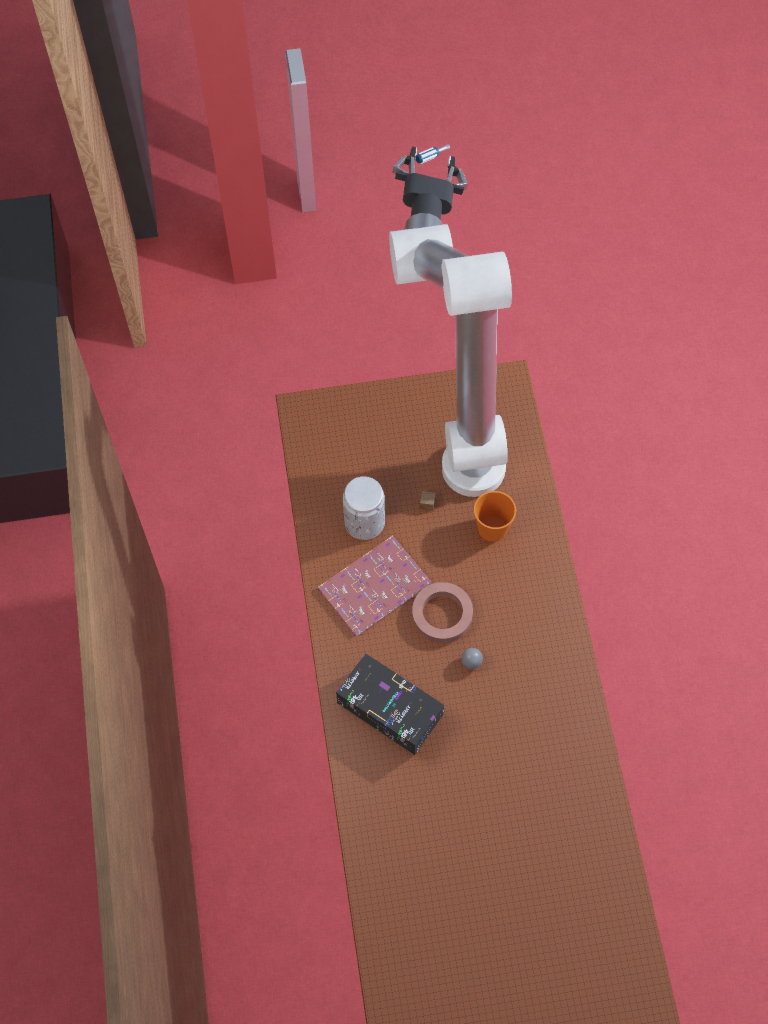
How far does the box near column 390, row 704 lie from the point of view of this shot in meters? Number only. 2.70
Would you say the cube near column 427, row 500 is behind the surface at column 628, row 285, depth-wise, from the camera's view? no
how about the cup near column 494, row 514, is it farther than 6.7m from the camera no
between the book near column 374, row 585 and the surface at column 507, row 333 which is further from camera surface at column 507, row 333
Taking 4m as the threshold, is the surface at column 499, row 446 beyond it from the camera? no
